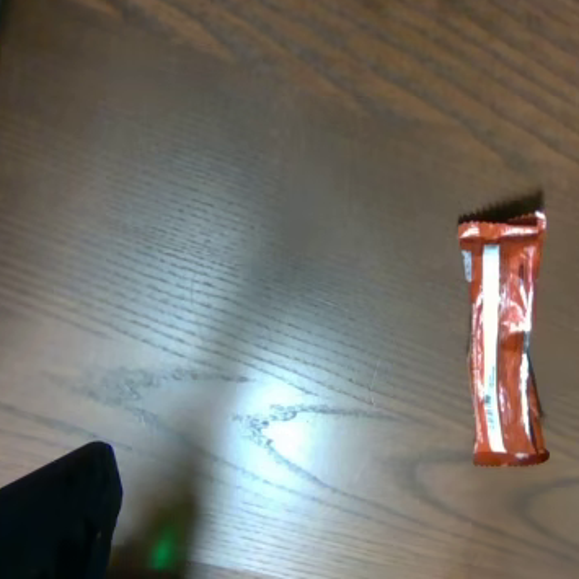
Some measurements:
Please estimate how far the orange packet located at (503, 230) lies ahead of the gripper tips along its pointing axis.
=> About 0.226 meters.
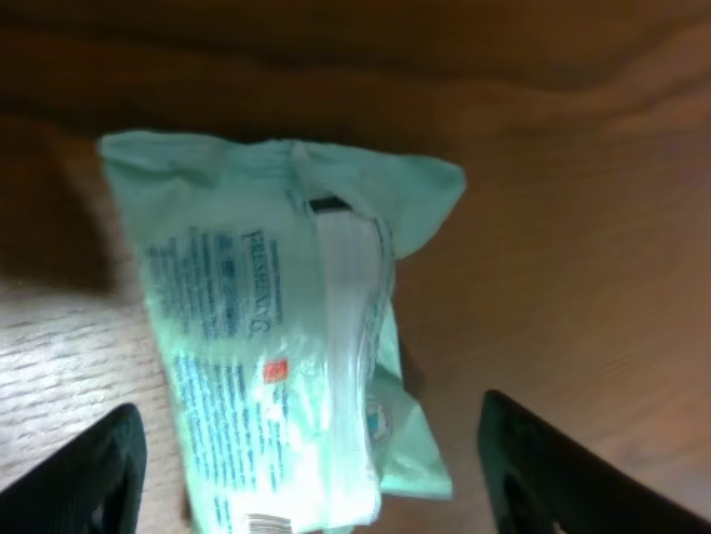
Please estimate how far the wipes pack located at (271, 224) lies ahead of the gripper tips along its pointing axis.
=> About 0.014 meters.
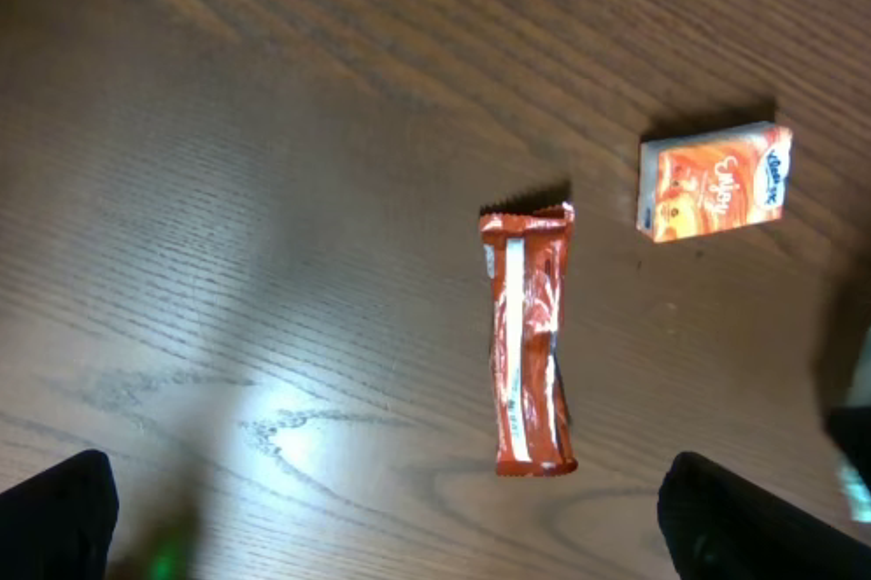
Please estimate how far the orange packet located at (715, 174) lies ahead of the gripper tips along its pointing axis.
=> About 0.222 meters.
